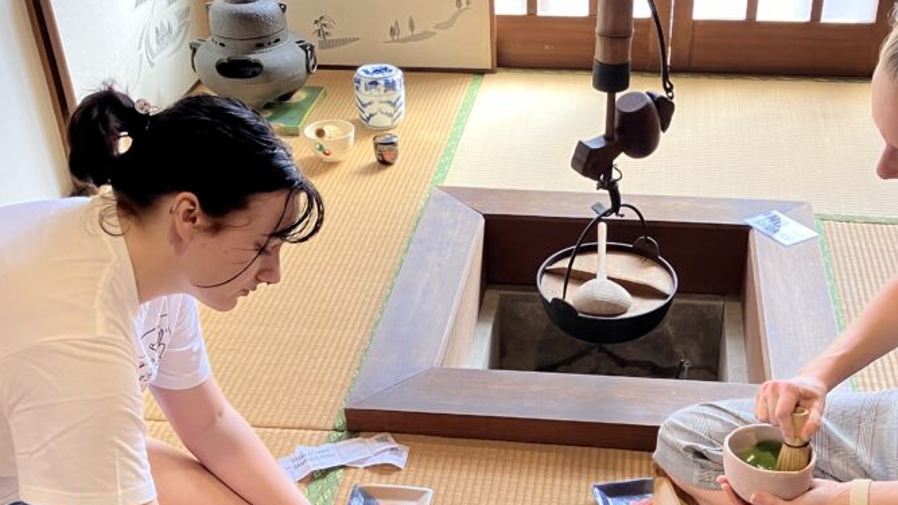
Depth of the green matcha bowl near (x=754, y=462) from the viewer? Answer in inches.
79.4
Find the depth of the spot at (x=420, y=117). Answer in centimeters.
348.8
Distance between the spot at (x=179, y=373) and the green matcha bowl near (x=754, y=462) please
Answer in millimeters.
771
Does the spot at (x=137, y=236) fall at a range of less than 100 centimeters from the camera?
Nope
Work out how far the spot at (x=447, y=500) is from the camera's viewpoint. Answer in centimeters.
228.1
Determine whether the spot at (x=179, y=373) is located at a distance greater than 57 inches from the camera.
Yep
